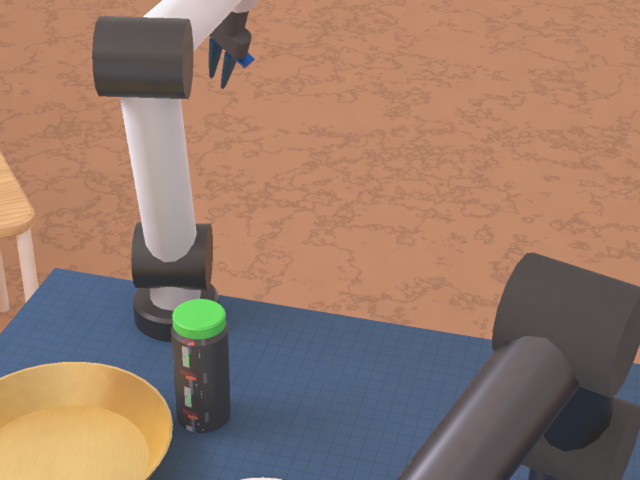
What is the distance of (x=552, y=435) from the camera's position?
0.940 m

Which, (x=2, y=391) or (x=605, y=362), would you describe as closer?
(x=605, y=362)

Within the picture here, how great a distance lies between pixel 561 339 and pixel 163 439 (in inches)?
20.66

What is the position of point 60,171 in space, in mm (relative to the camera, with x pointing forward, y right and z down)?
(3232, -740, -195)

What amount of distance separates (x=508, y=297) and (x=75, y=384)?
620 mm

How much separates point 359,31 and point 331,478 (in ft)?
10.345

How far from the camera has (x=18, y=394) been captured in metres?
1.263

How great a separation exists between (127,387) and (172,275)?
0.501 feet

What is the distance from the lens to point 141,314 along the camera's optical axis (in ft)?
4.542

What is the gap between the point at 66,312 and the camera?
1.439 metres

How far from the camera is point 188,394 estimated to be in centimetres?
121.9

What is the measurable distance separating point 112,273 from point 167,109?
168.9 cm

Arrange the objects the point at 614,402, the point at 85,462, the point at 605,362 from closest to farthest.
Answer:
the point at 605,362 < the point at 614,402 < the point at 85,462

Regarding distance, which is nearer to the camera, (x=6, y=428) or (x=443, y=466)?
(x=443, y=466)

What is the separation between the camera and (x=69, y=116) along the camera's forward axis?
3.533 metres

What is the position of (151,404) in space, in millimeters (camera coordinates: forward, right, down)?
(1242, -185, 180)

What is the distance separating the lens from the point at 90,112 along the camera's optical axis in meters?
3.560

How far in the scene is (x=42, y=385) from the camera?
1274mm

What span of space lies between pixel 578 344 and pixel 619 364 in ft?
0.126

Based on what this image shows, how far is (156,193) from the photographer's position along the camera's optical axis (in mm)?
1249

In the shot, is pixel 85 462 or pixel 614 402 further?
pixel 85 462

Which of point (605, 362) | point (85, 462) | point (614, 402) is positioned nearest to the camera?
point (605, 362)

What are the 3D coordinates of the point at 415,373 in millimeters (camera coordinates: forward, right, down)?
(1348, 114, 159)
